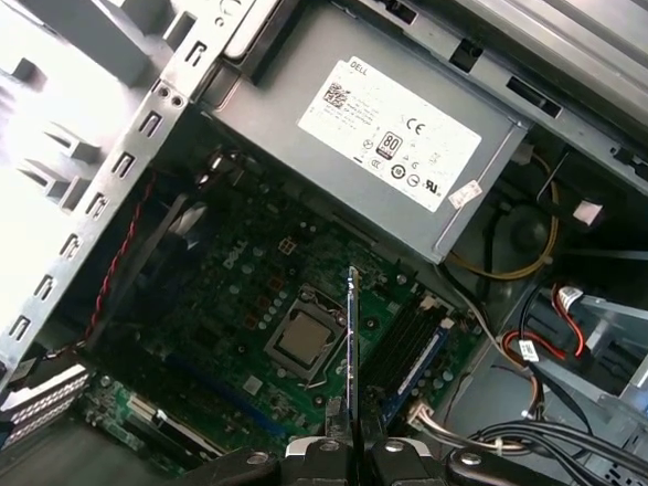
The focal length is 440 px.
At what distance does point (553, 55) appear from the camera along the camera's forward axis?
0.190m

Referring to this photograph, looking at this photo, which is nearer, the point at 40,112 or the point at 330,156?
the point at 330,156

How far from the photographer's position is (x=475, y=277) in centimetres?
35.6

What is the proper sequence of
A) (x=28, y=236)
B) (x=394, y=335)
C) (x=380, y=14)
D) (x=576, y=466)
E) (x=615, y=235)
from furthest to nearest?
(x=28, y=236), (x=394, y=335), (x=615, y=235), (x=576, y=466), (x=380, y=14)

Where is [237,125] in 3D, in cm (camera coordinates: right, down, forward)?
(-4.1, -5.6, 20.9)

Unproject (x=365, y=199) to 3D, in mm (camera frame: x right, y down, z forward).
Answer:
(20, -21, 208)

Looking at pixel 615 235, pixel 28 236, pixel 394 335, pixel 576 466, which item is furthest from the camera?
pixel 28 236

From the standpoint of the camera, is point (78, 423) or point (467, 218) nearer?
point (467, 218)

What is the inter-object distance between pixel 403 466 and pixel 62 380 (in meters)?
0.283

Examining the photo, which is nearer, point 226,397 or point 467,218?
point 467,218

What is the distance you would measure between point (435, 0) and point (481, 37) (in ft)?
0.086

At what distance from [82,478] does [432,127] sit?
1.080 feet

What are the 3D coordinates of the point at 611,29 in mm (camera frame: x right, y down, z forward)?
(125, -93, 188)

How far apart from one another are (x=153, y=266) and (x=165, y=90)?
0.094 meters

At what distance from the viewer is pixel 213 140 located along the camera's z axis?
0.274 metres

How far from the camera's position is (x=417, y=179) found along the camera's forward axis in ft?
0.680

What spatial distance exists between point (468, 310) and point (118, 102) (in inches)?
13.13

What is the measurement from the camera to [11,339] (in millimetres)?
197

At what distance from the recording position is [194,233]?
10.90 inches

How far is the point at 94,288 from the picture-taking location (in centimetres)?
21.1

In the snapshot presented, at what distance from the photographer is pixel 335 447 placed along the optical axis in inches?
4.60

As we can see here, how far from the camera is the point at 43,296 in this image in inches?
7.75

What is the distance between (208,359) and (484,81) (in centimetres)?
28.3
